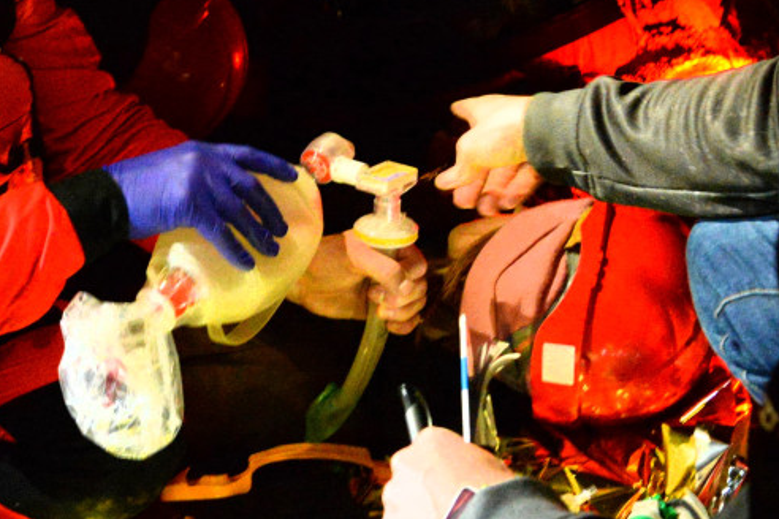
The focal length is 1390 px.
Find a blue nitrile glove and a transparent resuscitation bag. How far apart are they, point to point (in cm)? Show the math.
Blue nitrile glove: at (205, 195), depth ~ 123.2 cm
Transparent resuscitation bag: at (170, 298), depth ~ 125.8 cm
Difference across the image ~ 10.1 cm
Depth difference = 125.8 - 123.2 = 2.6 cm
Distance = sqrt(difference across the image**2 + depth difference**2) = sqrt(10.1**2 + 2.6**2) = 10.4 cm
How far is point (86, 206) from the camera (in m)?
1.218
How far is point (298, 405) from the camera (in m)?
1.508
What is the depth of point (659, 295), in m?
1.350
